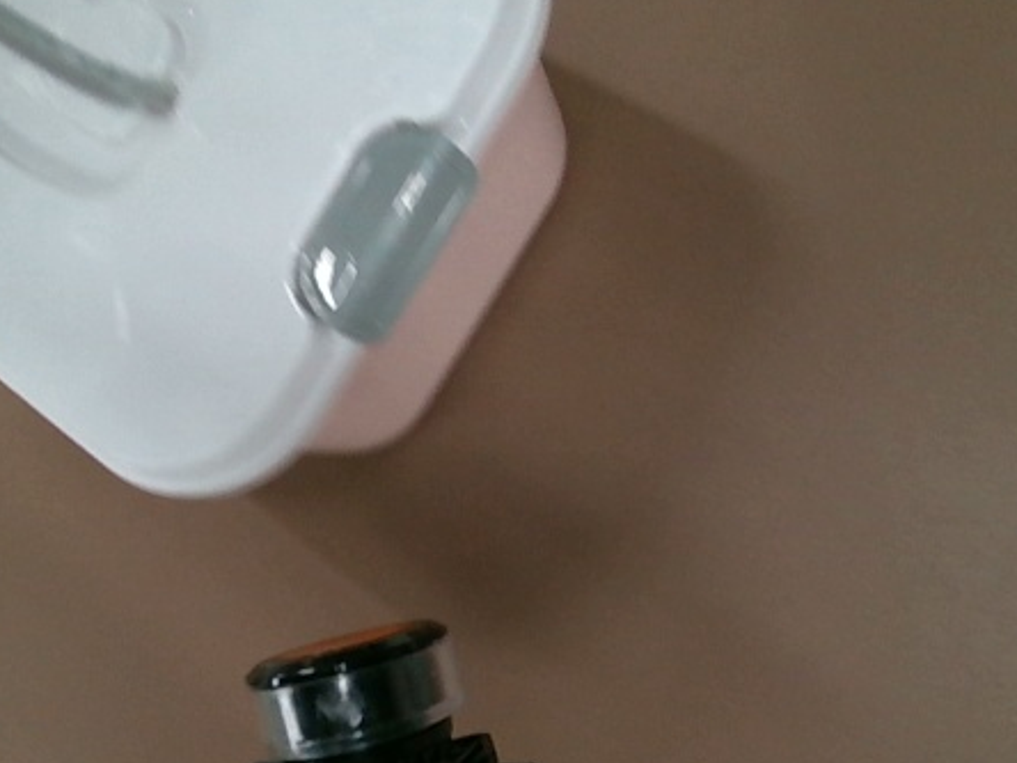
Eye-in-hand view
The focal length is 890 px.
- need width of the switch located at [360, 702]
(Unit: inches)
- Best guess: 0.7 inches.
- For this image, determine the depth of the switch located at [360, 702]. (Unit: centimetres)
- Roughly 13.6 centimetres.
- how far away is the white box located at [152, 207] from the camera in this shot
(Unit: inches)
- It's roughly 11.9 inches from the lens.
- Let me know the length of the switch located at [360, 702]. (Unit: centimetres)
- 3.2 centimetres or so.
